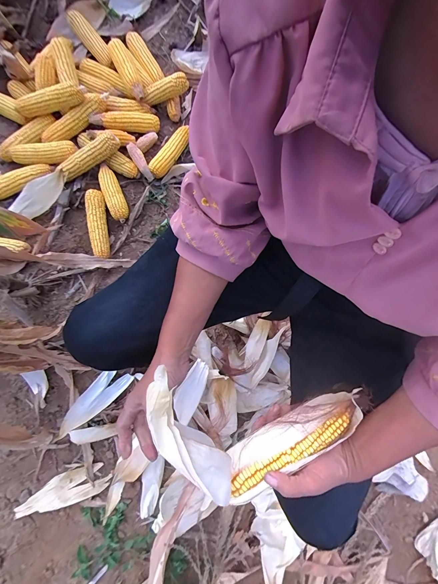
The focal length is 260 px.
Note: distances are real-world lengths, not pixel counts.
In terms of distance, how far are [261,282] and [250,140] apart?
0.229 metres

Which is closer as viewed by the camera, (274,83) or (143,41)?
(274,83)

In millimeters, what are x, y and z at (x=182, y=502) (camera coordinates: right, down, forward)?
(-90, 515, 646)

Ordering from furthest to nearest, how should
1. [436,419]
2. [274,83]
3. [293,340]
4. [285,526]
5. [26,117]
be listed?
[26,117], [285,526], [293,340], [436,419], [274,83]

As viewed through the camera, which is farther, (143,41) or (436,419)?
(143,41)

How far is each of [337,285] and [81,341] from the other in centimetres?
31.5

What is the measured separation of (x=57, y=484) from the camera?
2.295ft

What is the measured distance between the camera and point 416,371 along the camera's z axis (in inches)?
12.47

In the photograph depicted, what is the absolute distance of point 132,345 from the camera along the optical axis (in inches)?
14.26

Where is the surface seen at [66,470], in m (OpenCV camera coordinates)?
(-0.412, 0.481, 0.714)

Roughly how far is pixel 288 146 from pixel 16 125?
3.389ft

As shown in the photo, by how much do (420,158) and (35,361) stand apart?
77.9 cm

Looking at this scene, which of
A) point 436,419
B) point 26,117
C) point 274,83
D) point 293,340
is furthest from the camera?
point 26,117

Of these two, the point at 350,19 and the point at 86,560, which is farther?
the point at 86,560

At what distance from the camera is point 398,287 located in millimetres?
255

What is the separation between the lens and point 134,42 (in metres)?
0.881

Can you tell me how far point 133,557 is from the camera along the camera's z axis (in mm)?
677

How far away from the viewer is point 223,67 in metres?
0.184

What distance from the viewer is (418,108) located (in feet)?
0.512

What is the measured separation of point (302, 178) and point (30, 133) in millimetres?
938

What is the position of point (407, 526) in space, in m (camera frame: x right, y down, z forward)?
(0.517, 0.644, 0.727)

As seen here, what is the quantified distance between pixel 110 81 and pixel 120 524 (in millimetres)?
1313

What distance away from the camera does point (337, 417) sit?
317mm
